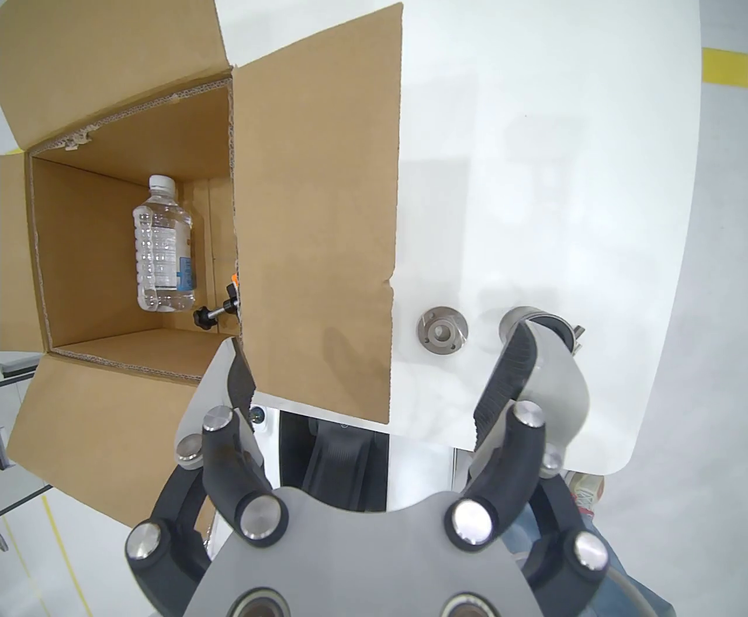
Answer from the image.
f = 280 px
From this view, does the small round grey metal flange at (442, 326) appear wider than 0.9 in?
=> yes
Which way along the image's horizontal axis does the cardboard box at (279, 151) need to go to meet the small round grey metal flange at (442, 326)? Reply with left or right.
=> right
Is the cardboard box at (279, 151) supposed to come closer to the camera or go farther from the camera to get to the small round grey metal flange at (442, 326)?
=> farther
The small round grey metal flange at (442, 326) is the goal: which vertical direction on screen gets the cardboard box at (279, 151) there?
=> down
